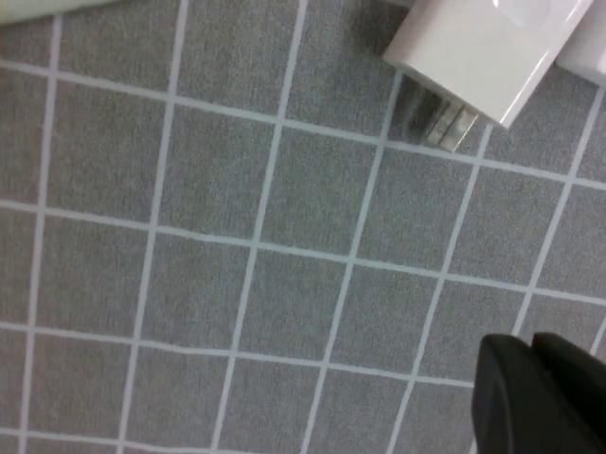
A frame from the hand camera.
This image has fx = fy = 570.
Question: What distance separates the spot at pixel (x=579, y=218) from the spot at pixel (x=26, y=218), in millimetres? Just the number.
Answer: 215

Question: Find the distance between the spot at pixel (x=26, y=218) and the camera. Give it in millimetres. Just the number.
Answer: 214

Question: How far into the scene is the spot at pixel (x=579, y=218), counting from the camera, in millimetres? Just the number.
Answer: 233

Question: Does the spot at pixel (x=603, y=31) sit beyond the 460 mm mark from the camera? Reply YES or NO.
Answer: NO.

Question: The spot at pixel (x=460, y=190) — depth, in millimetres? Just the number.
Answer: 224

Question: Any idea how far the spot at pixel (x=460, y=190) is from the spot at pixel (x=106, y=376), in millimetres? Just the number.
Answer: 165

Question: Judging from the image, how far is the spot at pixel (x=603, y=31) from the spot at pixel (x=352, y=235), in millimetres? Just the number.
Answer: 112

